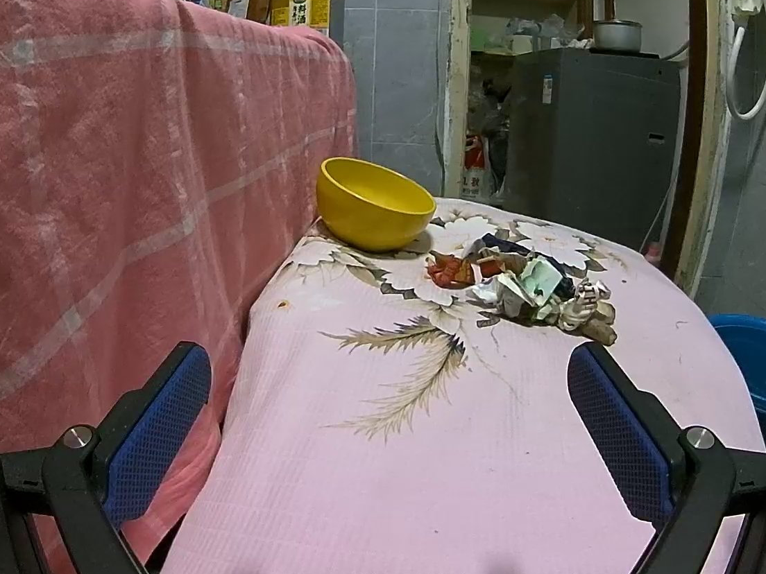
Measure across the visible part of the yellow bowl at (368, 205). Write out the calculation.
True size ~ 12.4 cm
Edge pixels: (316, 185), (424, 228)
Size in the image = sqrt((424 - 316)**2 + (228 - 185)**2) = 116 px
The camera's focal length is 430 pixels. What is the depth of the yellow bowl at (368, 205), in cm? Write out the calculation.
Distance = focal length * true size / size in the image = 430 * 12.4 / 116 = 46.0 cm
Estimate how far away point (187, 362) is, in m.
0.10
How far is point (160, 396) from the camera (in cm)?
8.0
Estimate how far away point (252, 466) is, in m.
0.20
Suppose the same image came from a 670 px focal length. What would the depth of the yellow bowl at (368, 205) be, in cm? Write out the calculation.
Distance = focal length * true size / size in the image = 670 * 12.4 / 116 = 71.6 cm
